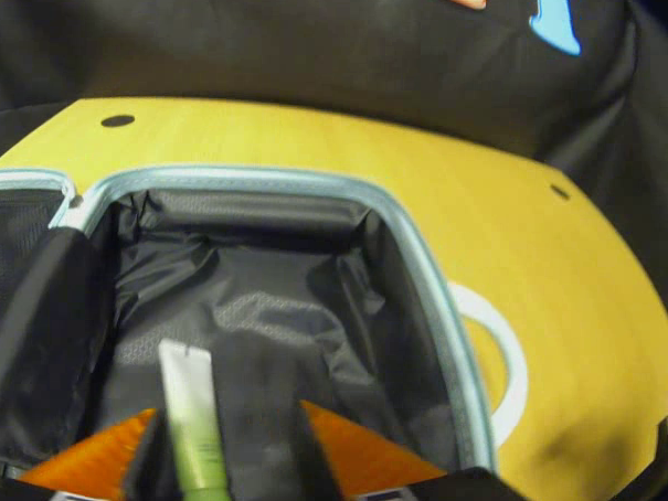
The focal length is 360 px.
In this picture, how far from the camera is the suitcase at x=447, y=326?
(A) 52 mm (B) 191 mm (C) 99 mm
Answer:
(B) 191 mm
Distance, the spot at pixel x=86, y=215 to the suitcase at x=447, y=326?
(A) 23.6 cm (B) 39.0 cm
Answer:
(A) 23.6 cm
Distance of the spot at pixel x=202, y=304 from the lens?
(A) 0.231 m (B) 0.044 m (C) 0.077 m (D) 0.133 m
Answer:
(A) 0.231 m
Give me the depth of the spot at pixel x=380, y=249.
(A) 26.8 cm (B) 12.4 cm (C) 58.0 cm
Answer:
(A) 26.8 cm
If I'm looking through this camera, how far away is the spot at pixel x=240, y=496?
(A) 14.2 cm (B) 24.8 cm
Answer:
(A) 14.2 cm
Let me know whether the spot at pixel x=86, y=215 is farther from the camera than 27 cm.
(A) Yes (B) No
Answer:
(B) No
